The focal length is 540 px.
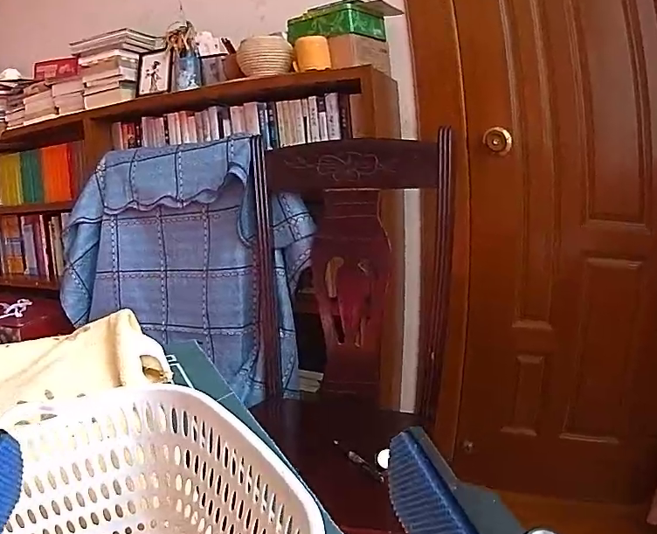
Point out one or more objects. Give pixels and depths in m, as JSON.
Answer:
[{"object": "white perforated basket", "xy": [172, 508], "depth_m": 0.246}, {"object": "blue checked cloth", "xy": [181, 237], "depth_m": 1.172}, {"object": "brown wooden door", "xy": [556, 114], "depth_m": 1.209}, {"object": "chair", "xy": [347, 263], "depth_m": 1.063}]

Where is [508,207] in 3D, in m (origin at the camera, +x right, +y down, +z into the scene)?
(0.455, -0.148, 1.295)

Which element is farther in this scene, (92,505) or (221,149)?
(221,149)

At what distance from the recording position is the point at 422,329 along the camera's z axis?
1417 mm

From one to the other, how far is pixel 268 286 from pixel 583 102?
887mm

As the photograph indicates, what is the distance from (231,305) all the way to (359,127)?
0.497 meters

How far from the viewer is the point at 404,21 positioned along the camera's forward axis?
4.205ft

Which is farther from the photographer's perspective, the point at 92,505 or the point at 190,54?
the point at 190,54

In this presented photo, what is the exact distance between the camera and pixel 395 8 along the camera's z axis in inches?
47.45

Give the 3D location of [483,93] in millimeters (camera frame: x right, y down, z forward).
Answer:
(402, -426, 1261)

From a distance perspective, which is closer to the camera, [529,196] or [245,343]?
[245,343]

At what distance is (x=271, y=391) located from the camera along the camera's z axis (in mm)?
1131

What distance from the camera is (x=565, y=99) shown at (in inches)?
46.98

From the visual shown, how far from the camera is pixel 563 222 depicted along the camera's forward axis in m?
1.252

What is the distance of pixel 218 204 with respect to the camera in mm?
1124

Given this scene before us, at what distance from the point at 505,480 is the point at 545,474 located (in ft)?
0.400

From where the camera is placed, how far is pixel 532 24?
118.2cm

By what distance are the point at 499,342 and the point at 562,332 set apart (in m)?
0.174
